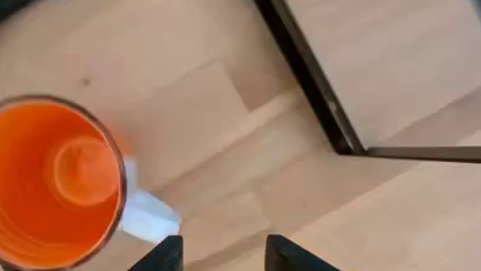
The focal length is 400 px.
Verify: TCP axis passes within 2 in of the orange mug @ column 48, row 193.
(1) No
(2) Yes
(1)

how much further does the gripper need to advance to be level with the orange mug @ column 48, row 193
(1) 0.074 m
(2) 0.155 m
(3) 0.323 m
(2)

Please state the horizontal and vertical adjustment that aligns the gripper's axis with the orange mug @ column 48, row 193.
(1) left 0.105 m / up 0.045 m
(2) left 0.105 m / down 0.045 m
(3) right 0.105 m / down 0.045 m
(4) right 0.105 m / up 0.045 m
(2)

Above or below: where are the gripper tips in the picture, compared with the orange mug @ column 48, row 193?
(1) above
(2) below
(2)

